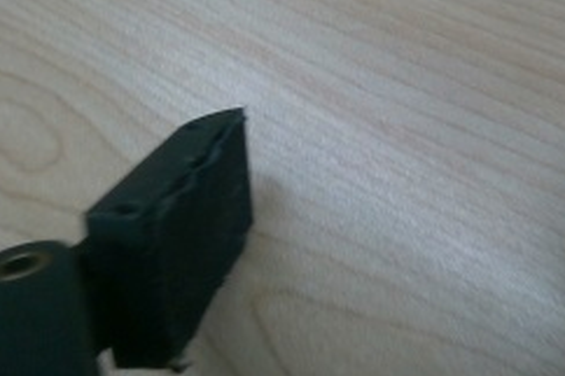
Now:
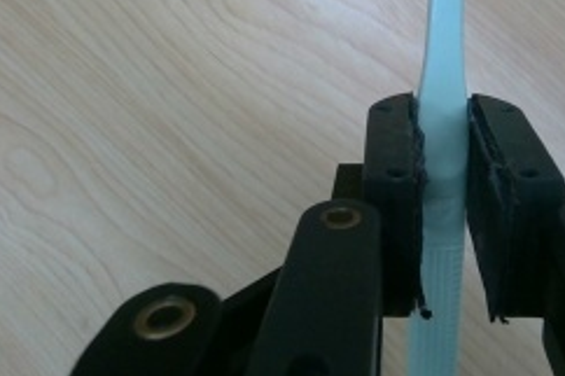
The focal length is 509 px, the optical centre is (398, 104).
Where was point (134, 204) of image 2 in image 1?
hidden
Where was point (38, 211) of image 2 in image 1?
[26, 194]
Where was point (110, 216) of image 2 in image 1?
hidden
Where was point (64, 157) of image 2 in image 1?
[75, 104]
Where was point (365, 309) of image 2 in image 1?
on the gripper
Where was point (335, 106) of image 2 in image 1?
out of view
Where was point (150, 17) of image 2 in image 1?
out of view
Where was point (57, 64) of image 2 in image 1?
out of view
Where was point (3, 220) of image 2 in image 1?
out of view
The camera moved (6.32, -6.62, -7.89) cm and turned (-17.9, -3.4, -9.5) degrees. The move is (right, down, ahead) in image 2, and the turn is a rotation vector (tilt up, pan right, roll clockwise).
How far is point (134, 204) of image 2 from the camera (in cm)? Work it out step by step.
Match in image 1: hidden, so can't triangulate
Depth by eye ~ 18.5 cm
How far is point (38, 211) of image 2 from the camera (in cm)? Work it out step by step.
Match in image 1: (26, 194)
Lens distortion: small
With the camera's turn undone = (26, 194) rotated by (17.9, 3.4, 9.5) degrees = (70, -25)
Parallax in y = -25 - 211 = -236 px
Pixels from centre = -25 - 104 = -129 px
Depth = (focal length * move down - pixels from centre * move ahead) / parallax = (509 * (-6.62) - (-129) * (-7.89)) / (-236) = (-3369.58 - 1017.81) / (-236) = -4387.39 / (-236) = 18.6 cm
